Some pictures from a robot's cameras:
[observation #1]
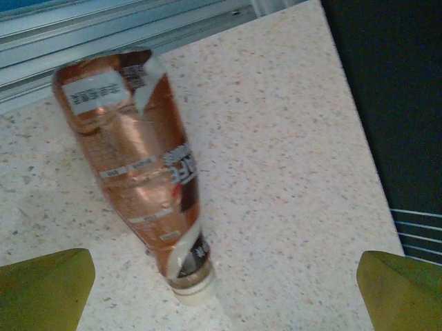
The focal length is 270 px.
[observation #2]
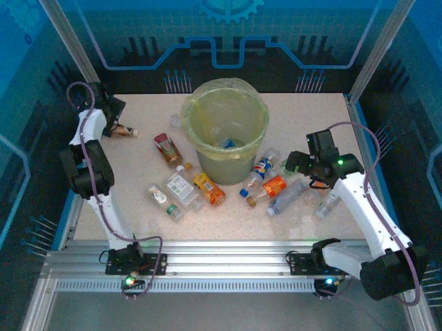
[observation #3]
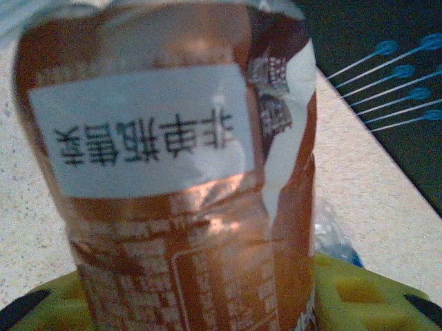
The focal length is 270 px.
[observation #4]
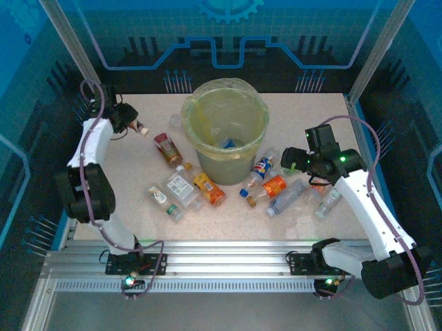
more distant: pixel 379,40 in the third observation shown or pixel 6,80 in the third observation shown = pixel 379,40 in the third observation shown
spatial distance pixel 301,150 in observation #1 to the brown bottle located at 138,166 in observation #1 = 17.4 centimeters
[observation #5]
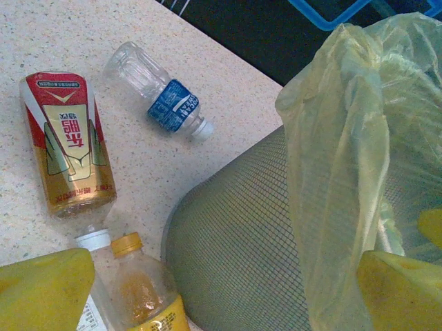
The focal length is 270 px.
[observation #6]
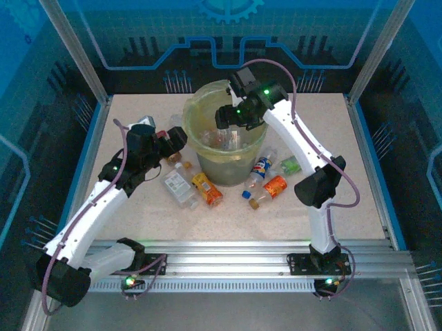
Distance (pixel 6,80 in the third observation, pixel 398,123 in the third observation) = 45.4 centimeters
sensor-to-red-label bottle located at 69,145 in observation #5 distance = 25.4 centimeters
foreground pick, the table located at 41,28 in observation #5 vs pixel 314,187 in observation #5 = pixel 314,187 in observation #5
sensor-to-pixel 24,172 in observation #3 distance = 21.9 centimeters
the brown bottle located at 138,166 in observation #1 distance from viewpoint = 13.3 centimeters
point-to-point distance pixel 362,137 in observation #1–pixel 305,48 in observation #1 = 12.2 centimeters
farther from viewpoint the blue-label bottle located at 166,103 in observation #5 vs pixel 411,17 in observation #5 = the blue-label bottle located at 166,103 in observation #5
